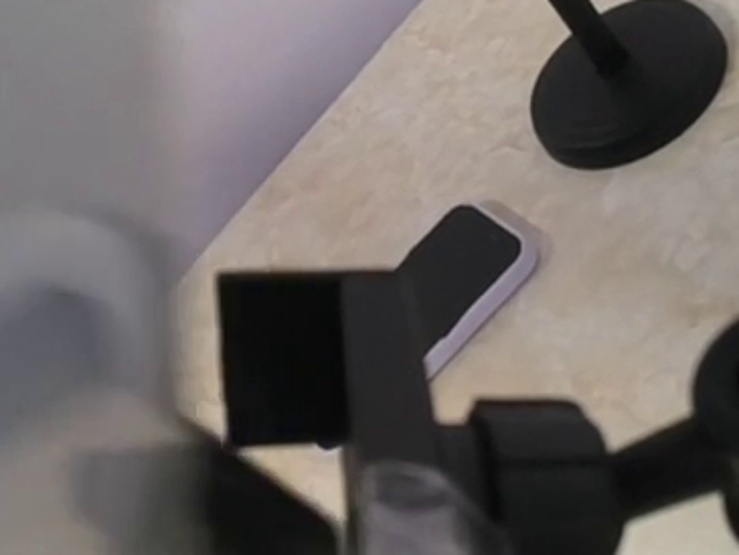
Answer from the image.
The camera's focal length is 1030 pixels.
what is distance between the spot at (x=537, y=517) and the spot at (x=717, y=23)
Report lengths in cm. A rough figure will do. 49
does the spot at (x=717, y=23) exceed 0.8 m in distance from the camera No.
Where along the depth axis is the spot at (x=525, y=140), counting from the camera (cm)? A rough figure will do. 58
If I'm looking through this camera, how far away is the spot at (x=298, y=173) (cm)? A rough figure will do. 71
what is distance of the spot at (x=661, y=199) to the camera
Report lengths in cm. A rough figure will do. 49
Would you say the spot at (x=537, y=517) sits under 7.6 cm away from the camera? No.
